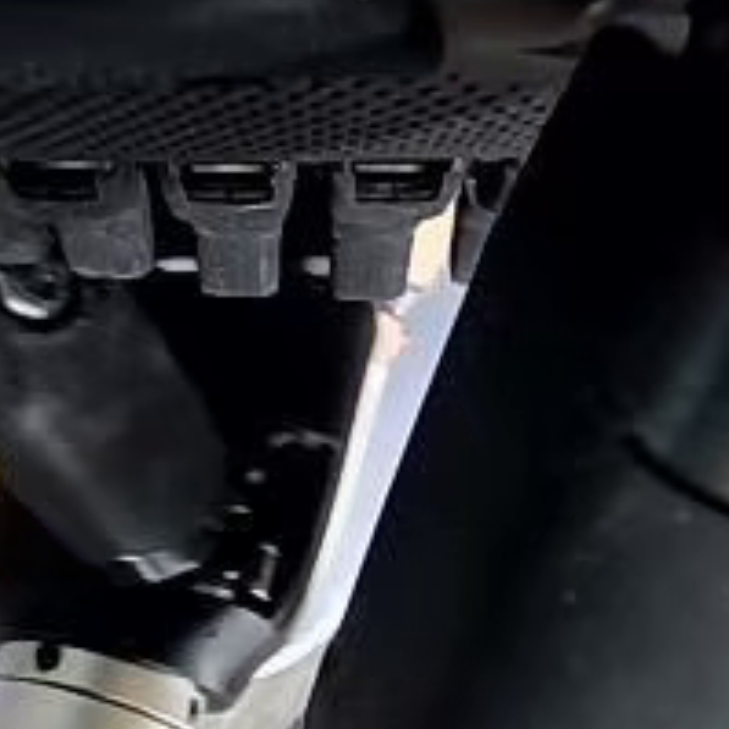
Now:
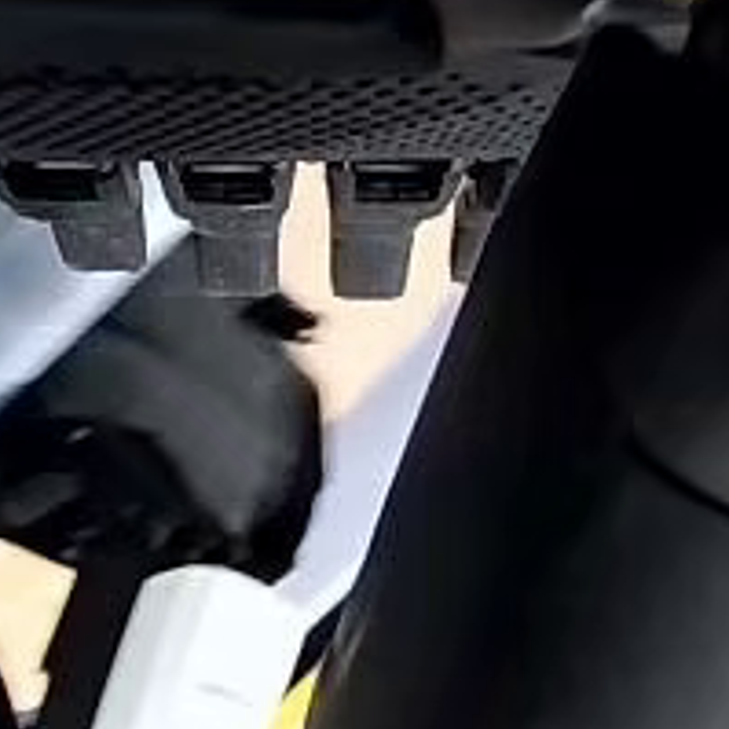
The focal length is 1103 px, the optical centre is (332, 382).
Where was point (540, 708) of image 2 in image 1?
on the gripper
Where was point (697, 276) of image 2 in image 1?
on the gripper
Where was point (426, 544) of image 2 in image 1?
on the gripper
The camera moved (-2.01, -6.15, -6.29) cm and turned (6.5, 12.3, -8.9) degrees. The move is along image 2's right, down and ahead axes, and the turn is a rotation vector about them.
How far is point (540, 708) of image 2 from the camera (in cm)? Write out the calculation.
Match in image 1: it moves with the camera, so can't triangulate
Depth by eye ≈ 6.1 cm
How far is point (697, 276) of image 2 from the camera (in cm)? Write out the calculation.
Match in image 1: it moves with the camera, so can't triangulate
Depth by eye ≈ 5.2 cm
